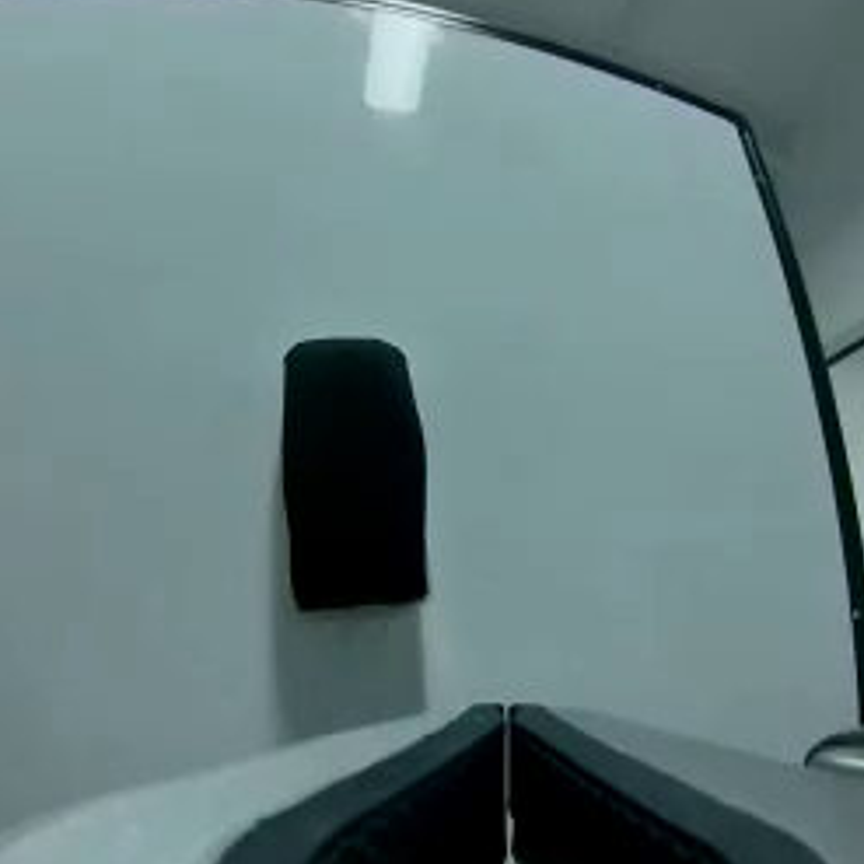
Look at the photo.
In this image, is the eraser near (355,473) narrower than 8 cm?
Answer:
Yes
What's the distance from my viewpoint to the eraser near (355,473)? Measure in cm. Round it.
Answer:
20 cm
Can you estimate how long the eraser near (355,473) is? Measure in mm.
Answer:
109 mm
